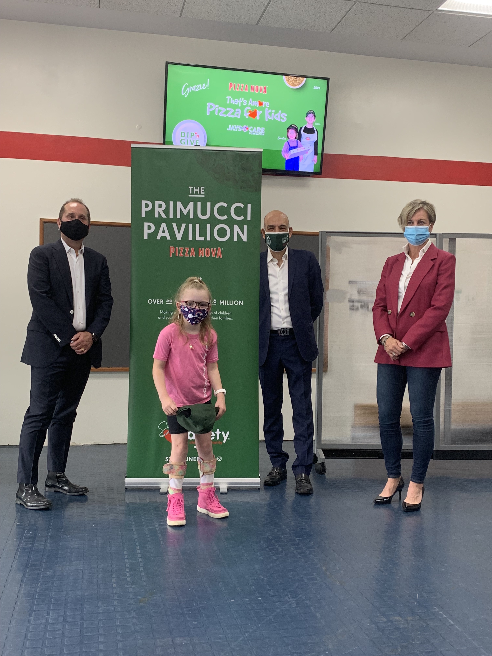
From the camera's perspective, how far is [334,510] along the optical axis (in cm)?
318

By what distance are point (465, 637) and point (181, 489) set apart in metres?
1.51

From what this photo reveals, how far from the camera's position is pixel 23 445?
10.2 ft

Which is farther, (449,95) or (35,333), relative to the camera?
(449,95)

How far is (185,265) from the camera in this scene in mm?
3383

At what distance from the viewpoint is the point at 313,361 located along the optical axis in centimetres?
449

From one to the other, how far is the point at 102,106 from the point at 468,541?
4.20 metres

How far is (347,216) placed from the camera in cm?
528

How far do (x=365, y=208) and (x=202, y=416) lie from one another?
3202 millimetres

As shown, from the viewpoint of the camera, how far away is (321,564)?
2441 mm

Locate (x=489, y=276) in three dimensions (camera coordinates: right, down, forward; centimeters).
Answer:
(180, -38, 429)

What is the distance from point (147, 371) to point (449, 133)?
385 centimetres

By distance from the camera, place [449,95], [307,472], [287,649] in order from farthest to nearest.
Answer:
[449,95]
[307,472]
[287,649]

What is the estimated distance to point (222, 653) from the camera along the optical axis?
1.76 metres

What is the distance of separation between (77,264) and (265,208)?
232 centimetres

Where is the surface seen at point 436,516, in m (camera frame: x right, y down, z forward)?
(1.02, 1.01, 3.10)

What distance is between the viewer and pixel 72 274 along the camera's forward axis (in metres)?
3.23

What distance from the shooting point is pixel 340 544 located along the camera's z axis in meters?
2.67

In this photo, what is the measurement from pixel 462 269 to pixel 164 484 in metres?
2.63

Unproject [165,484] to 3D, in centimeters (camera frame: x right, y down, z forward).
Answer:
(-47, 92, 341)

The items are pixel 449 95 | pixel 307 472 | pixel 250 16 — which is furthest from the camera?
pixel 449 95

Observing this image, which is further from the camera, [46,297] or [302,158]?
[302,158]

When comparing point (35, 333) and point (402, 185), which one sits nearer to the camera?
point (35, 333)
